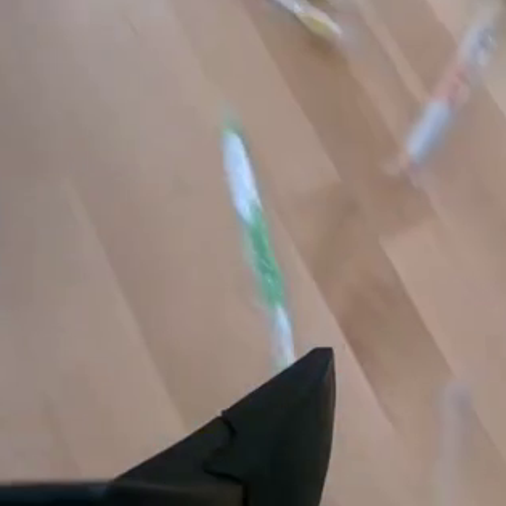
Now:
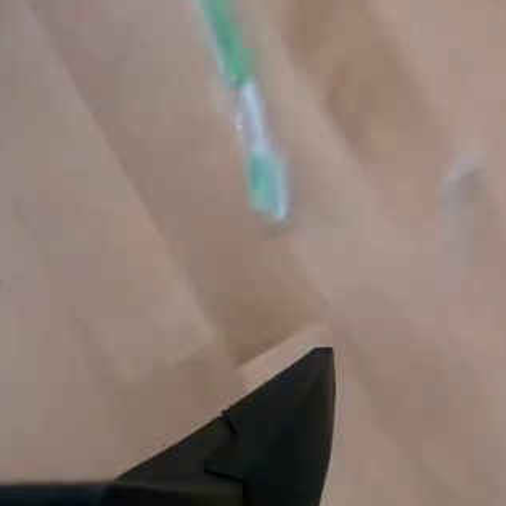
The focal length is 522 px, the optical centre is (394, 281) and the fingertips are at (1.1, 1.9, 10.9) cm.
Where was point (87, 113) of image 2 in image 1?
[130, 319]
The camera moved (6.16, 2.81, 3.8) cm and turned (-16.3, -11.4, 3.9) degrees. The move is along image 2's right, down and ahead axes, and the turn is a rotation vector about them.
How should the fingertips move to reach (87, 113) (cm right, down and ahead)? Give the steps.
Same point in image 1: (130, 319)
Lens distortion: small
Without the rotation = (130, 319) rotated by (16.3, 11.4, -3.9) degrees = (246, 185)
Parallax in x = 246 - 87 = 159 px
Pixels from centre = 246 - 394 = -148 px
Depth = (focal length * move right - pixels from centre * move ahead) / parallax = (522 * 6.16 - (-148) * 3.8) / 159 = (3215.52 - (-562.4)) / 159 = 3777.92 / 159 = 23.8 cm
Right of the camera ~ -14.1 cm
Down from the camera ~ -7.8 cm
From the fingertips = (right, down, depth) - fingertips = (-14.1, -7.8, 23.8) - (1.1, 1.9, 10.9) = (-15.2, -9.7, 12.9) cm
Is that point where the fingertips would close? no
